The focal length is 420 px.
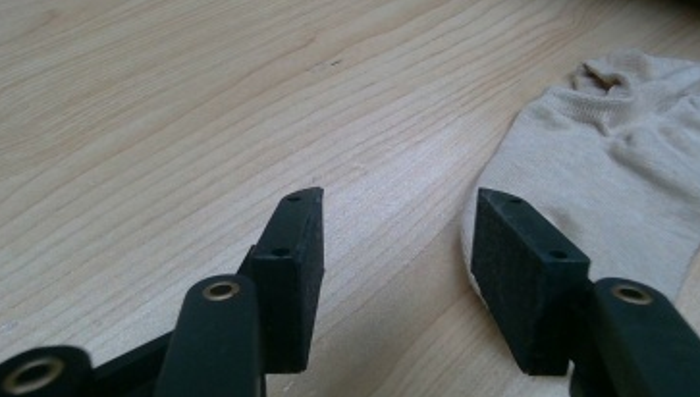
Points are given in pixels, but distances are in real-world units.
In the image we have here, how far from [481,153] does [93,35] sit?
0.636ft

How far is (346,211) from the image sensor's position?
159 mm

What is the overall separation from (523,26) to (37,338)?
258 mm

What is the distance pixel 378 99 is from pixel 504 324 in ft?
0.425

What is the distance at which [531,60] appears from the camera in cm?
21.4

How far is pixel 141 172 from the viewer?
0.164m

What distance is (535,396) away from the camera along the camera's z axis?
126 millimetres

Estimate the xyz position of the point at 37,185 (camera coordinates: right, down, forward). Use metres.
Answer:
(-0.117, -0.005, 0.158)

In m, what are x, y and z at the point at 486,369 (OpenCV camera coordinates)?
(0.043, 0.054, 0.130)

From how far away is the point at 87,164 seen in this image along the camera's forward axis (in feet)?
0.539

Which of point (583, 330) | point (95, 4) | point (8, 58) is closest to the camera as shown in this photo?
point (583, 330)

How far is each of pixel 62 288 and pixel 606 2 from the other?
311 millimetres

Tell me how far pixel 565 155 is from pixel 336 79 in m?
0.108

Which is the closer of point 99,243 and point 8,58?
point 99,243

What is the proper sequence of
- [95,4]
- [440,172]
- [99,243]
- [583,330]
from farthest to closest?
[95,4], [440,172], [99,243], [583,330]

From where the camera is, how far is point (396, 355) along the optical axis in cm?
13.1

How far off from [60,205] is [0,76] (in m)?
0.082

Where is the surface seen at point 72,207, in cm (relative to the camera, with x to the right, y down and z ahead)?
(-10.1, 0.3, 15.4)

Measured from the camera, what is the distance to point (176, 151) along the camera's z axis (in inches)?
6.70

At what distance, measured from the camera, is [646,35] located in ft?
0.765

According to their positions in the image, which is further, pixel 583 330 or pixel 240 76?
pixel 240 76

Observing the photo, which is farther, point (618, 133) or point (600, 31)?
point (600, 31)

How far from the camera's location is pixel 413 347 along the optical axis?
133 millimetres
